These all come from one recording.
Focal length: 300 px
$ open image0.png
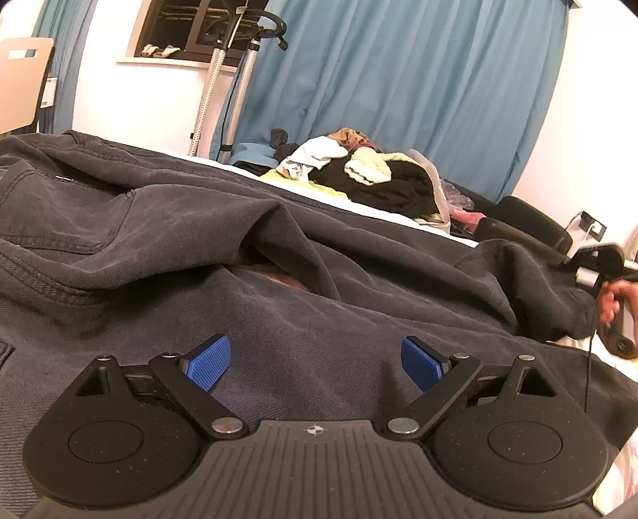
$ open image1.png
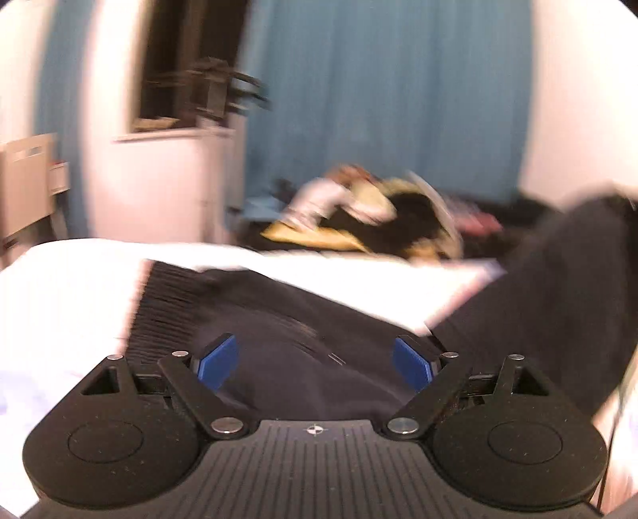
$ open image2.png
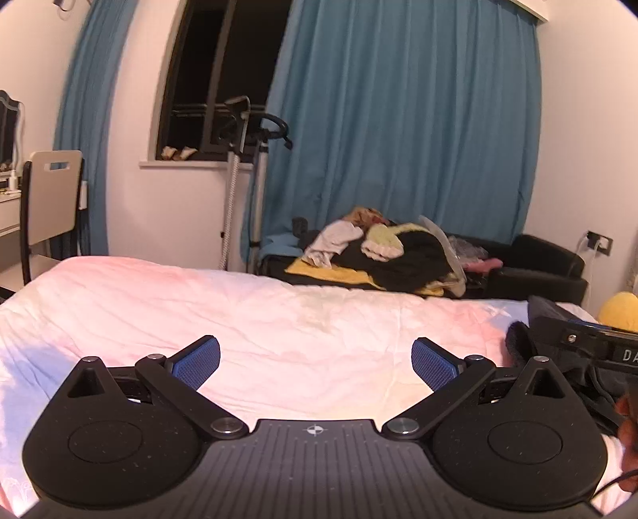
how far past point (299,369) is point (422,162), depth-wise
Depth difference is 110.7 centimeters.
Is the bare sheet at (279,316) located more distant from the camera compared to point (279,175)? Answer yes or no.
No
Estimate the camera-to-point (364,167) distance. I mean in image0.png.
Its depth is about 103.8 centimeters.
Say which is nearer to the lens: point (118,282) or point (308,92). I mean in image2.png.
Point (118,282), it seems.
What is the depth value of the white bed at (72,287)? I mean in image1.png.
It's 36.5 centimeters away.
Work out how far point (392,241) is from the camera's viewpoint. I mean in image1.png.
Roughly 103.7 centimeters from the viewpoint.
